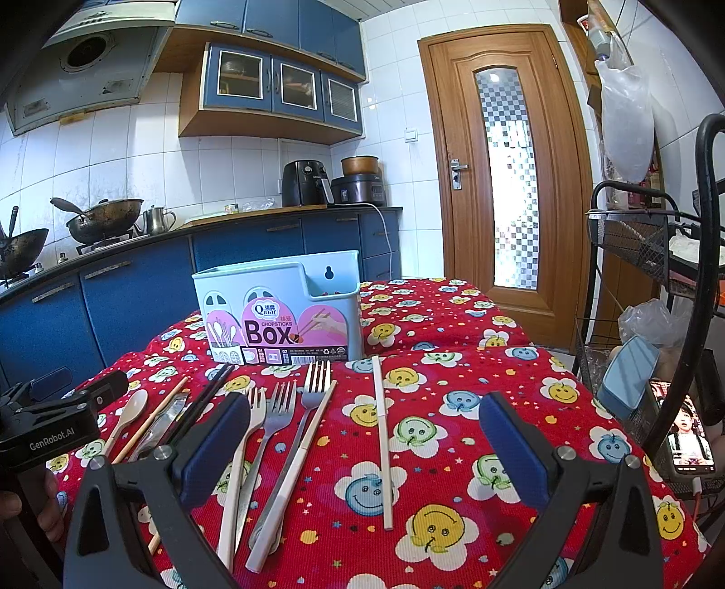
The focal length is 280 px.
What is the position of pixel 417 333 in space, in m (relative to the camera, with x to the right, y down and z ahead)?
(0.065, 0.023, 0.334)

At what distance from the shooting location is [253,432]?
0.184 metres

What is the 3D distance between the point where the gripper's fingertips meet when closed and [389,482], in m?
0.057

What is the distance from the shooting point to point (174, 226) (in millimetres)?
1041

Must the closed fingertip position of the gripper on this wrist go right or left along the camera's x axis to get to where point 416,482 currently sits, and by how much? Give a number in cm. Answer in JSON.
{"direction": "right", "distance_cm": 2.8}

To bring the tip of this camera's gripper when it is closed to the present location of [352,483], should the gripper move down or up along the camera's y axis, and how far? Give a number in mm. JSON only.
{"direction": "down", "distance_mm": 58}

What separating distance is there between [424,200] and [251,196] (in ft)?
3.252

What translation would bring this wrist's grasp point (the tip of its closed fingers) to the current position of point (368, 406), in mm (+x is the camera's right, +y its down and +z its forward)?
(3, 35, 80)

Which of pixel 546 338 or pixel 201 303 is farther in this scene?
pixel 546 338

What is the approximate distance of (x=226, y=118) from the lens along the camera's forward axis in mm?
923

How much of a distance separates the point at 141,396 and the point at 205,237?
686 mm

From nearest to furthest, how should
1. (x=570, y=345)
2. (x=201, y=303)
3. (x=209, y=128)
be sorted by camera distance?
(x=201, y=303) < (x=209, y=128) < (x=570, y=345)

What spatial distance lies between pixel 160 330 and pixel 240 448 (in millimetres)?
734

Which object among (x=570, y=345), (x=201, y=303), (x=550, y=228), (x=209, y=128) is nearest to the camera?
(x=201, y=303)

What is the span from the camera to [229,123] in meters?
0.996

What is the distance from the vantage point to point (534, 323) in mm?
1350

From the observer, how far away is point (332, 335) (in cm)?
28.0

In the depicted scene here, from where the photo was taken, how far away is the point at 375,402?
0.701 feet

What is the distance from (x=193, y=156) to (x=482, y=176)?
1.508 metres

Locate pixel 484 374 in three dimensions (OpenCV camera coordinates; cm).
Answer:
(10.8, 5.3, 22.9)

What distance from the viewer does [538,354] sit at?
243 mm

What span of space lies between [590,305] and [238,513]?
1.987 feet

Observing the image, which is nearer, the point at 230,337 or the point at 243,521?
the point at 243,521

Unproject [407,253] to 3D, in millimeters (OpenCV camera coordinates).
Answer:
(276, -384, 1696)

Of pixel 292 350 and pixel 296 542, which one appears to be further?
pixel 292 350

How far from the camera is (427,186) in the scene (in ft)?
4.823

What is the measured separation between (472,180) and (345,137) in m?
0.887
